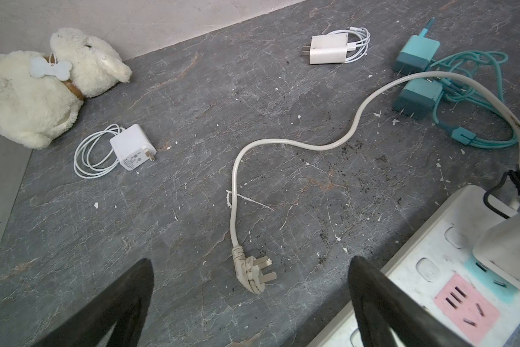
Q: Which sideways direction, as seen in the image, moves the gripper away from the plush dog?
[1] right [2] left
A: [1] right
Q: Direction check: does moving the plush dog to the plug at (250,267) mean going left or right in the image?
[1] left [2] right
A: [2] right
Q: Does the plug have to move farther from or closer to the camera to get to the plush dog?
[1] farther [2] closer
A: [1] farther
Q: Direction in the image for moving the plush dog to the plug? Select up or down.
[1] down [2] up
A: [1] down
